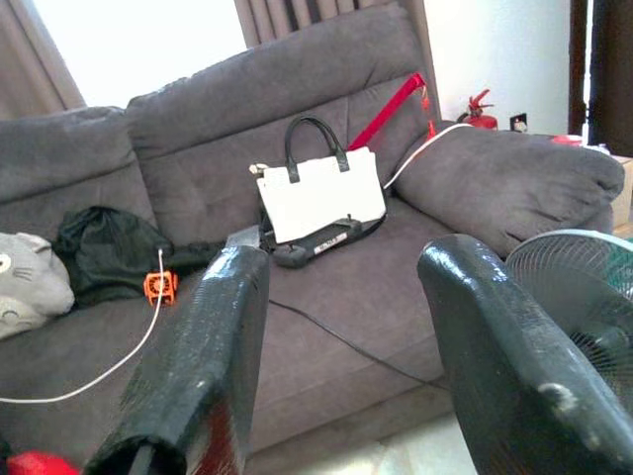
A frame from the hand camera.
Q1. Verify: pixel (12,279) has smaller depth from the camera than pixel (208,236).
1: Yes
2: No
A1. 1

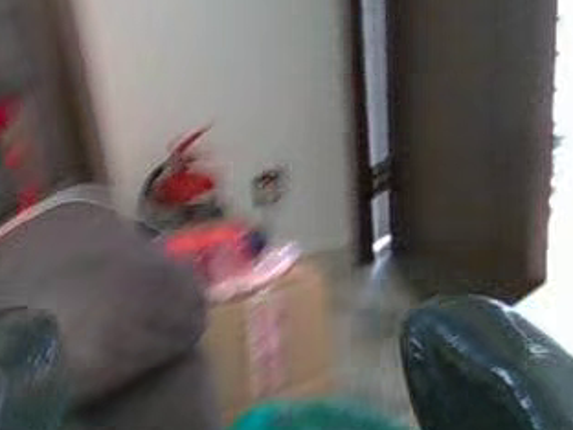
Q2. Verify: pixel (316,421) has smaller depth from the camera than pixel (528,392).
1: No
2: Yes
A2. 1

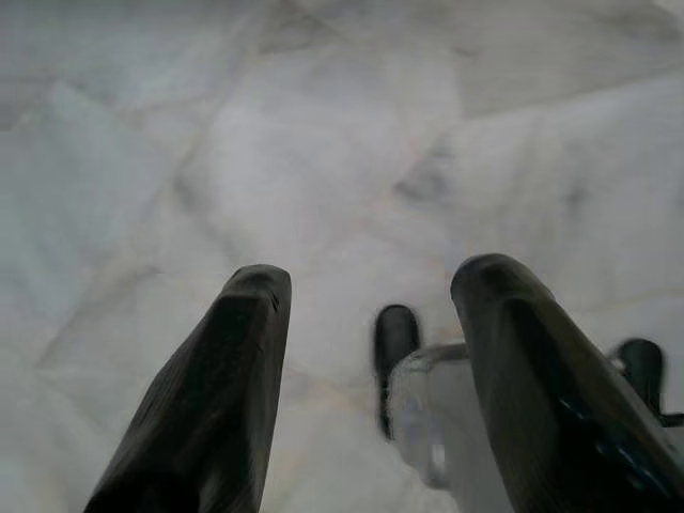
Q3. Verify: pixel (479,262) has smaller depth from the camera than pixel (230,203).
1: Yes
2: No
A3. 1

